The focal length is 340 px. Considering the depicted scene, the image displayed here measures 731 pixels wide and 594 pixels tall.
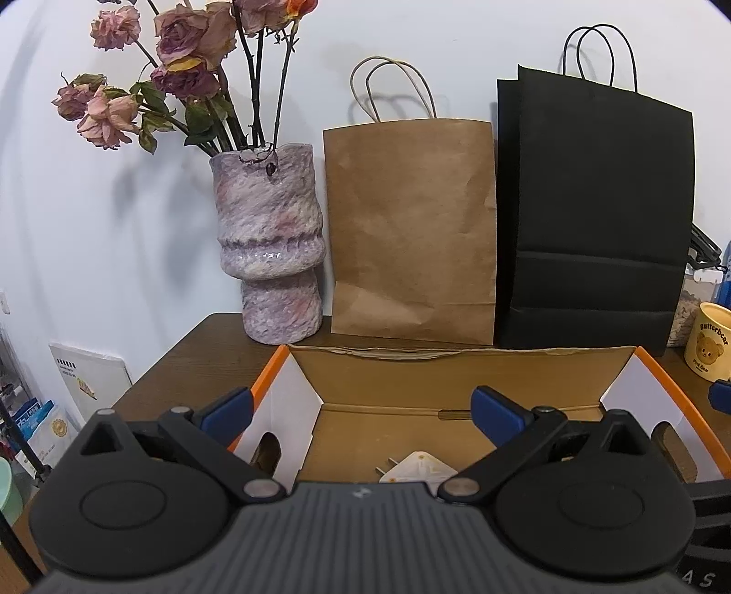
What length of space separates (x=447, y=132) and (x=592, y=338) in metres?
0.301

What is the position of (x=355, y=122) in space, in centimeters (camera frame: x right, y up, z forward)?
(-1.1, 24.2, 40.8)

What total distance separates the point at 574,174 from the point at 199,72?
1.251 ft

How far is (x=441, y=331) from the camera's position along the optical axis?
40.8 cm

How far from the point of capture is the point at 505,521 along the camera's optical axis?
47mm

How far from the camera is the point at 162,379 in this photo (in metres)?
0.357

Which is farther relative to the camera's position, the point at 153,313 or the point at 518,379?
the point at 153,313

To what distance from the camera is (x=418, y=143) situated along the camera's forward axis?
357mm

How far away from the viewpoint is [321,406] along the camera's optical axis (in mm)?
309

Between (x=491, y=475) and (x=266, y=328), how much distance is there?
38.6 cm

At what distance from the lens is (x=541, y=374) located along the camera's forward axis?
0.880 ft

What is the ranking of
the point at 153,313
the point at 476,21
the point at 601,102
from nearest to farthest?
the point at 601,102
the point at 476,21
the point at 153,313

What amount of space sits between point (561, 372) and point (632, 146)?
0.266 metres

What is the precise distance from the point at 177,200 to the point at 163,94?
0.199 metres

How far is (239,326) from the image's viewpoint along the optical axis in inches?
19.06

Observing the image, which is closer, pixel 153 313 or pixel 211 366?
pixel 211 366

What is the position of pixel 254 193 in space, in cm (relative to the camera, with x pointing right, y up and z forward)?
(-11.6, 12.0, 33.9)

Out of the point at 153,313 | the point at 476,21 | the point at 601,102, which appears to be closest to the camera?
the point at 601,102

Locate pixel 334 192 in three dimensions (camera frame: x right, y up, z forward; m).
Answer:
(-0.037, 0.143, 0.414)

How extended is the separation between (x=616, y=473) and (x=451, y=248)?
348 millimetres

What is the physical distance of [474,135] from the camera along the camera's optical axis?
344 millimetres

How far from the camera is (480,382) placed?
0.280m

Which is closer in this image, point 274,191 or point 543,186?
point 543,186
